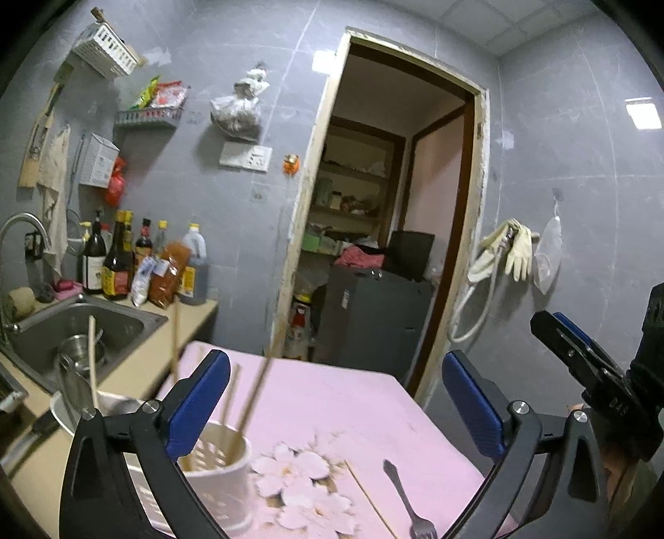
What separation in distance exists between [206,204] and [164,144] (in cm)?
30.4

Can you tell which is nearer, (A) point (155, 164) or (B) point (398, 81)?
(A) point (155, 164)

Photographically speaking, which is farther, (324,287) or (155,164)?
(324,287)

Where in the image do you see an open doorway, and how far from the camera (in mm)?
[382, 207], 2150 mm

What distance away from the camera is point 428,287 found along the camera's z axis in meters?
1.39

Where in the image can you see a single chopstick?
(369, 498)

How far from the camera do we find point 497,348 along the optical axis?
84.5cm

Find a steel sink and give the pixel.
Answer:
(83, 328)

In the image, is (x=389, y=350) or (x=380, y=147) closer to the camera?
(x=389, y=350)

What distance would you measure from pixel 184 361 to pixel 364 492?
1.285 feet

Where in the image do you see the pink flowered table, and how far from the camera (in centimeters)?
[332, 406], 41.1 centimeters

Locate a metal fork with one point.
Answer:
(409, 504)

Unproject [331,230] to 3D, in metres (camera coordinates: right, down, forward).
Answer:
(-0.018, -0.409, 2.089)

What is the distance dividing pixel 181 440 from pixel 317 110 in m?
0.95

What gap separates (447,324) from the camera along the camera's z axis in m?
1.03

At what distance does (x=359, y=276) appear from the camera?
4.276 ft

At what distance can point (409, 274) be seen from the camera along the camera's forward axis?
1.51m

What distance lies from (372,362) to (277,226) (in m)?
0.95

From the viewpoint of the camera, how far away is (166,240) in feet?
2.41

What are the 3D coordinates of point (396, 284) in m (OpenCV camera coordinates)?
(0.336, 0.024, 1.336)

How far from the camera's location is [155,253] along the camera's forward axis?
71.7 cm

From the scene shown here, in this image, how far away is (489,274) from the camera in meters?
0.85

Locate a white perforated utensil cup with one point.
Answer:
(216, 469)
